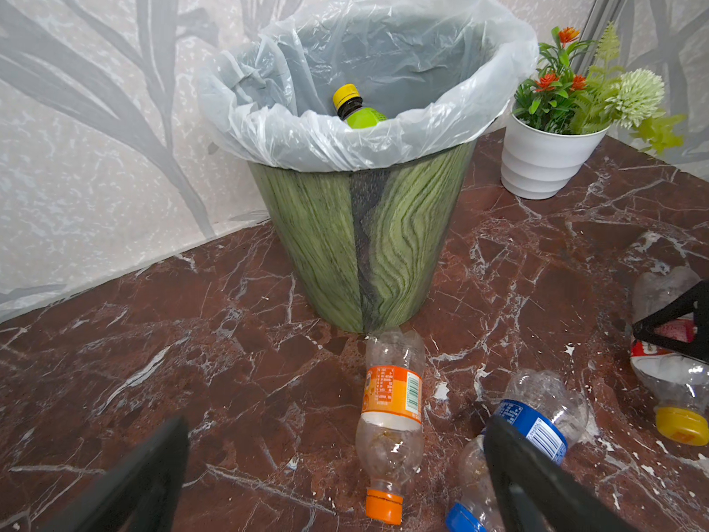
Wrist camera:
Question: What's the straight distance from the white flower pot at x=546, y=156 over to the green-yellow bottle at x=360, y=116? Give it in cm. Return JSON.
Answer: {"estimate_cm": 29.3}

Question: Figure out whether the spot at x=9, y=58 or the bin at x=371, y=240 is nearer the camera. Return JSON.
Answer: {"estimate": "bin at x=371, y=240"}

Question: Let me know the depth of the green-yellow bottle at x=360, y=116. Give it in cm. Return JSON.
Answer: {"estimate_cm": 31.9}

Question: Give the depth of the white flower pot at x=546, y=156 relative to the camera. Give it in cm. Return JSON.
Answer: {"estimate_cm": 44.2}

